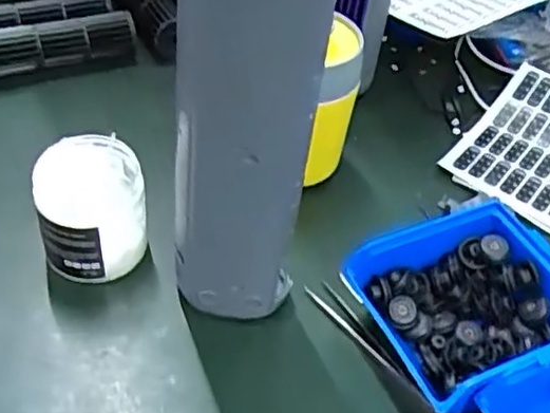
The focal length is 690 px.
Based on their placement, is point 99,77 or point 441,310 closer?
point 441,310

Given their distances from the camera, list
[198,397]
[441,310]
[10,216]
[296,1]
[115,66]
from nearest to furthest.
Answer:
[296,1]
[198,397]
[441,310]
[10,216]
[115,66]

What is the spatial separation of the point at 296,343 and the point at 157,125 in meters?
0.25

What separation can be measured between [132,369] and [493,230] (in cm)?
27.4

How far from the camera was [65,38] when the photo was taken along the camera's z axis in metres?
0.67

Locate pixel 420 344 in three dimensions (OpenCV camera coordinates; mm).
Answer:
(102, 96, 490)

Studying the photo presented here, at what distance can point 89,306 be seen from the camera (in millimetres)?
512

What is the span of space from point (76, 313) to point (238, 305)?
4.70 inches

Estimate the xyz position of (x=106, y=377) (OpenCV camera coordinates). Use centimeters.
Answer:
(-11.0, 11.1, 45.9)

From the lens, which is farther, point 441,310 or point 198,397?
point 441,310

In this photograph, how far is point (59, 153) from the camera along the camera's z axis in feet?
1.63

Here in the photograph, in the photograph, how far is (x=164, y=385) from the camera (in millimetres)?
449

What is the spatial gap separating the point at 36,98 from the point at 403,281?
385 mm

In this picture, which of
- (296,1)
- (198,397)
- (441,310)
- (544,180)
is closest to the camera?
(296,1)

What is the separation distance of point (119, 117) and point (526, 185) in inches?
14.98

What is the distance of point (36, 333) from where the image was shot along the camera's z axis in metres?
0.49

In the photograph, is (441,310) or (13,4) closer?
(441,310)

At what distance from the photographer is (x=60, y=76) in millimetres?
677

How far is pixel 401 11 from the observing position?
67.5cm

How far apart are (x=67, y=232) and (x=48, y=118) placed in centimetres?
20.1

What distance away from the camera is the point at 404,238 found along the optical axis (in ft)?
1.59

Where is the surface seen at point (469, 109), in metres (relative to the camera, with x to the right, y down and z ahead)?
(0.198, -0.099, 0.699)

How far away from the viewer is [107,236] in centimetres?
49.0
